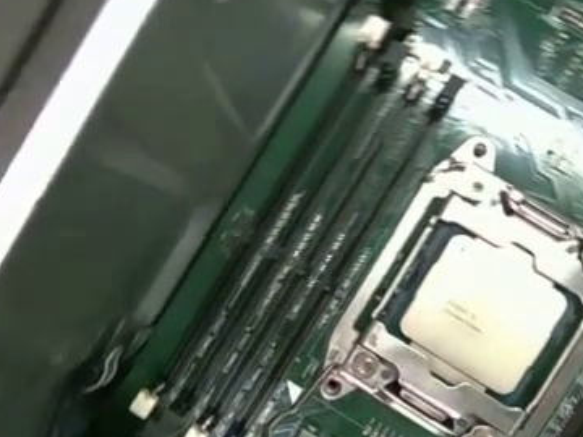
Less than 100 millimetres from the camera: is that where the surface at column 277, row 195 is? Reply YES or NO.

NO.

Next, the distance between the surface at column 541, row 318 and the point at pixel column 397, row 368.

Roughly 49 millimetres in a straight line.

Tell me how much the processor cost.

Can't tell from the photo.

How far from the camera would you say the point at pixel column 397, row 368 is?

Roughly 212 millimetres.

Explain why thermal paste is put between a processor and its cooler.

It fills tiny air gaps so that heat passes from the processor to the cooler more easily.

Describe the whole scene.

The photo looks at part of a green circuit board with a square, silvery processor held in a metal frame on the right. Long, dark parallel slots run diagonally beside it. On the left are a smooth, dark greenish-grey surface and a bright white strip.

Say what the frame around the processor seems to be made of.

Metal

